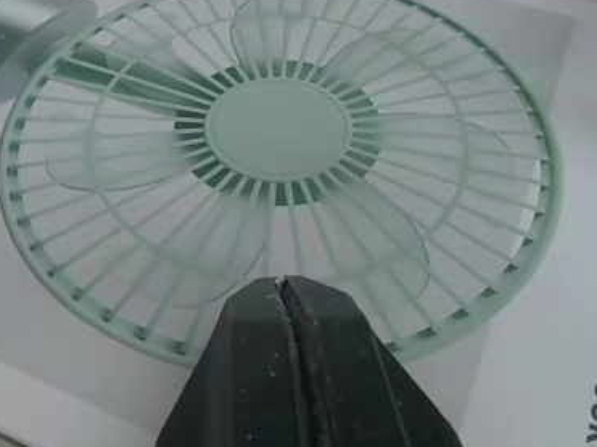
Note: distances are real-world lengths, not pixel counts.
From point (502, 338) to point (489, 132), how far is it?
4.8 centimetres

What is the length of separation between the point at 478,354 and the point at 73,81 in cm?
10.1

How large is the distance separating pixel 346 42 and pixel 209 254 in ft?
0.223

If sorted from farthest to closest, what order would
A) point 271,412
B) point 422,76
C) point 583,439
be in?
point 422,76 > point 583,439 > point 271,412

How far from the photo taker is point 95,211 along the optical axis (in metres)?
0.116

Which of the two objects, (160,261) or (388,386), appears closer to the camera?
(388,386)

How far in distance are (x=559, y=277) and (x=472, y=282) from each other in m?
0.015

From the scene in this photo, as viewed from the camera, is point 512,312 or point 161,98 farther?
point 161,98

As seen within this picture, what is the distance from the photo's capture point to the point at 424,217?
0.117 m

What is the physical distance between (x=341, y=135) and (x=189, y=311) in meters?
0.050

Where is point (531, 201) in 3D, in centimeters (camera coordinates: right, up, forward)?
(4.3, 0.4, 12.0)

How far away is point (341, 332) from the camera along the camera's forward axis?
3.24 inches

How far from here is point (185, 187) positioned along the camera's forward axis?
0.397 feet

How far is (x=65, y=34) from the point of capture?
5.83 inches

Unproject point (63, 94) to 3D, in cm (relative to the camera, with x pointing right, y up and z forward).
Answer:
(-5.1, 2.8, 13.5)

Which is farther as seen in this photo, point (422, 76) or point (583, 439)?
point (422, 76)

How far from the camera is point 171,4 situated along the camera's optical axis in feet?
0.517

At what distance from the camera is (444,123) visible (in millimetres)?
134

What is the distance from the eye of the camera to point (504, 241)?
114 millimetres

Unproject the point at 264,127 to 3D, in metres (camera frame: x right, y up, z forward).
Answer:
(-0.007, 0.020, 0.133)

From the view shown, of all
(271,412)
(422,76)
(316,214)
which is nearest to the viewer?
(271,412)

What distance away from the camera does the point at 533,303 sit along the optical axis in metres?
0.106
